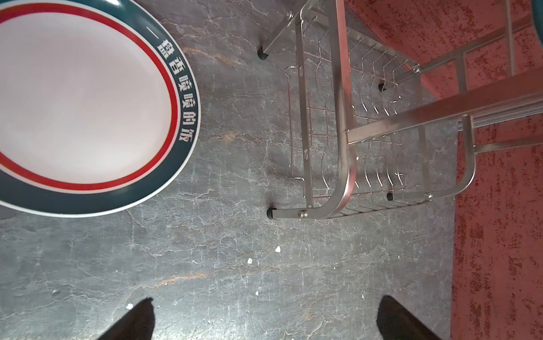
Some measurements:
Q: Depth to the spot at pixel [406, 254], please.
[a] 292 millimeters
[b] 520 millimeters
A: [b] 520 millimeters
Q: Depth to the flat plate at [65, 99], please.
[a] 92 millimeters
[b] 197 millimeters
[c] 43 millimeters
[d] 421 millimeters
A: [b] 197 millimeters
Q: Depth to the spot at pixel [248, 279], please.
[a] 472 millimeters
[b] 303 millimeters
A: [b] 303 millimeters
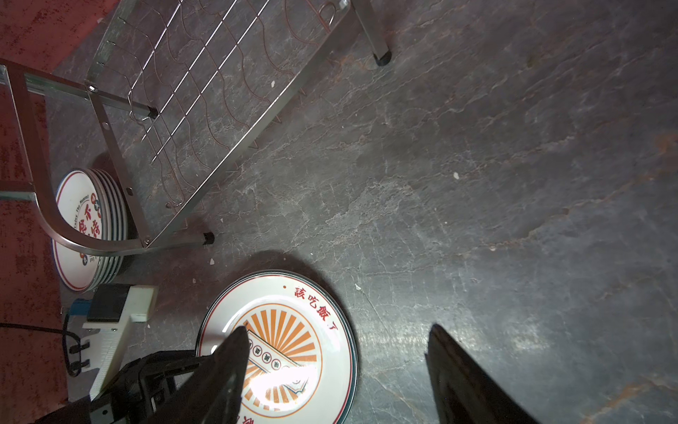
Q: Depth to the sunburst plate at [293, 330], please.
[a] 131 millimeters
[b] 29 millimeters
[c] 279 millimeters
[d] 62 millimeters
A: [c] 279 millimeters
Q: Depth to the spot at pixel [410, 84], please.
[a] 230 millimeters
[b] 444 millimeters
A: [a] 230 millimeters
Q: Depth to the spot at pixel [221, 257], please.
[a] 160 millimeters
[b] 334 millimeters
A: [b] 334 millimeters
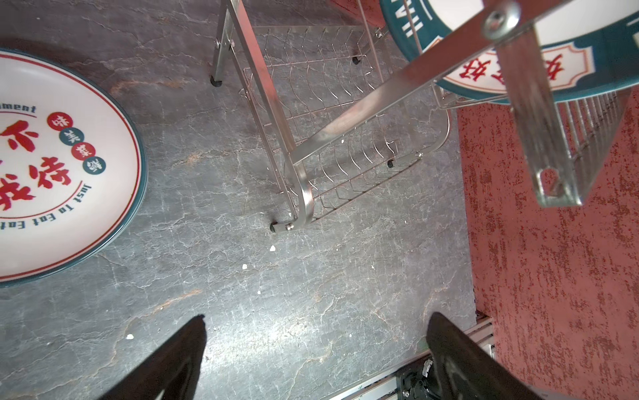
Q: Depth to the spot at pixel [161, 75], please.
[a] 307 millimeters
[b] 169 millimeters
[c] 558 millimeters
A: [a] 307 millimeters
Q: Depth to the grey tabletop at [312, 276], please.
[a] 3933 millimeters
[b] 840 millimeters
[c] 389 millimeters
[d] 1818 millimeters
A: [c] 389 millimeters
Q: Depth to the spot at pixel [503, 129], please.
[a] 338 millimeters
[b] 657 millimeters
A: [b] 657 millimeters
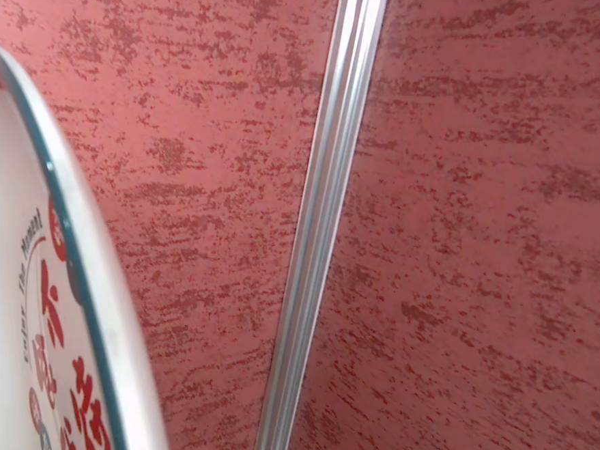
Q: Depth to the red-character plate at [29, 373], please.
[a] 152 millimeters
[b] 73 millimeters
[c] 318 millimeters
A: [a] 152 millimeters
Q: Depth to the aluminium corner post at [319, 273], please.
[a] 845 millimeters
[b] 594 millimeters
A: [b] 594 millimeters
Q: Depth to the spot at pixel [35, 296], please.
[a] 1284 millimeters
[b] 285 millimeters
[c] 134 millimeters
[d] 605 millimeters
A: [c] 134 millimeters
